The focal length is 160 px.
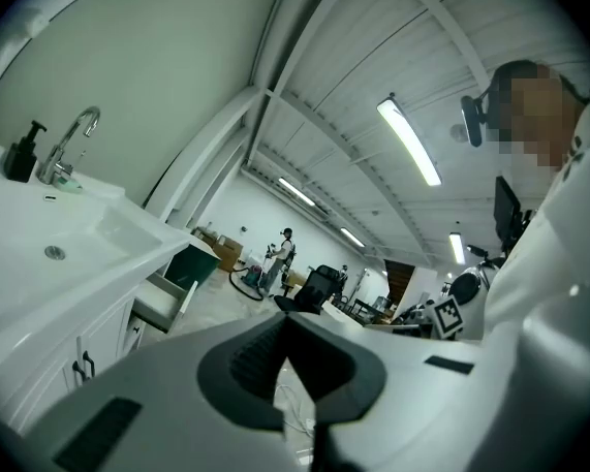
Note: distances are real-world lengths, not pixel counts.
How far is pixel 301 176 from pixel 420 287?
491.9 centimetres

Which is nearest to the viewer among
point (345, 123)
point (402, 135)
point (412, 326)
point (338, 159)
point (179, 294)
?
point (412, 326)

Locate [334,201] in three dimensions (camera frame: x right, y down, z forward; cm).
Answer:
(105.6, -91.6, 407.1)

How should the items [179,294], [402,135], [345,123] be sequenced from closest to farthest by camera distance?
[179,294], [402,135], [345,123]

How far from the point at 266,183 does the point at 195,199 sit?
2.46 meters

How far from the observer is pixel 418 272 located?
13.819ft

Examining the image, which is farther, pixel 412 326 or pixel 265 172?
pixel 265 172

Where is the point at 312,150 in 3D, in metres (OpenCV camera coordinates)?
(0.342, -1.619, 2.714)

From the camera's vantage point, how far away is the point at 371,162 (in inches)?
88.47

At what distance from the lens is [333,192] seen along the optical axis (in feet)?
12.27

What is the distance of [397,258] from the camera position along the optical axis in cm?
440.8

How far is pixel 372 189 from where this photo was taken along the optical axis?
2.84 m

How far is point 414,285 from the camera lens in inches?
162.31

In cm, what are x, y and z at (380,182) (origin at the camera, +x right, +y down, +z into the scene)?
(148.2, -92.5, 243.3)

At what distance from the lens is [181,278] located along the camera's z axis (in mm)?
1146

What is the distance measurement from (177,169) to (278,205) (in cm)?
332.6

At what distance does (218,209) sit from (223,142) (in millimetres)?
2199

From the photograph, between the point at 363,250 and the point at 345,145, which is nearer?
the point at 345,145

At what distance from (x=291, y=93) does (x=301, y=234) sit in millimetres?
3553

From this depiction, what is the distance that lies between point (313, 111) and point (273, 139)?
1308mm

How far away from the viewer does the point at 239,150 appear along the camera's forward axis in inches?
124.69

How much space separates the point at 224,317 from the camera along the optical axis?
4.970ft
